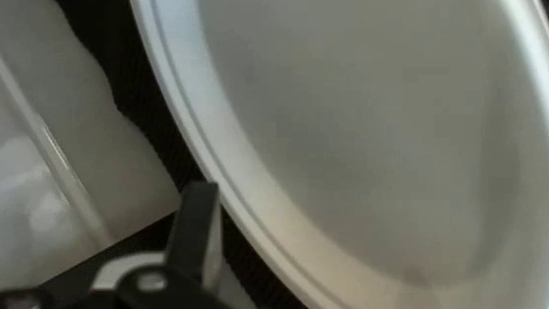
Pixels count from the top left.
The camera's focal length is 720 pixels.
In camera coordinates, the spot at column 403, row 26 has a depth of 0.189 m.
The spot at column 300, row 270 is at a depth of 0.298 m.
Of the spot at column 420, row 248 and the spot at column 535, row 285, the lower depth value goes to the spot at column 535, row 285.
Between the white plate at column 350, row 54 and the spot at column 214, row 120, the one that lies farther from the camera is the spot at column 214, row 120.
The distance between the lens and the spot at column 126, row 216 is 0.445 m.
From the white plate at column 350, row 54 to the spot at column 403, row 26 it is 0.031 m.
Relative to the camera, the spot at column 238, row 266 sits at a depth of 0.420 m.
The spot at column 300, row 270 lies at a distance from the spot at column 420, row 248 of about 0.077 m.
